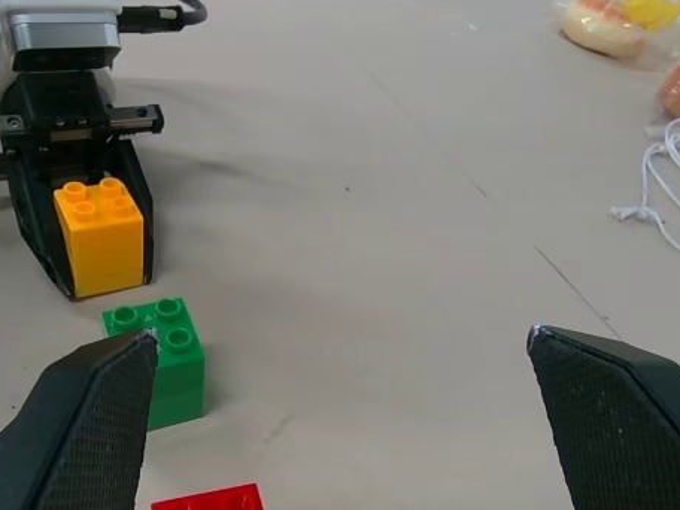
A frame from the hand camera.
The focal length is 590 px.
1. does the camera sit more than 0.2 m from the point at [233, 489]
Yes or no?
No.
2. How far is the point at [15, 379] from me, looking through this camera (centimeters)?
22 cm.
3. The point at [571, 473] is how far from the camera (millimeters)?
90 mm.
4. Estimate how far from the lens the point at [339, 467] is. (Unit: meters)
0.22 m.
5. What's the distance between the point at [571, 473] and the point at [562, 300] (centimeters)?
25 cm.
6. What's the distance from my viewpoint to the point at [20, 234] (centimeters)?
28 cm.
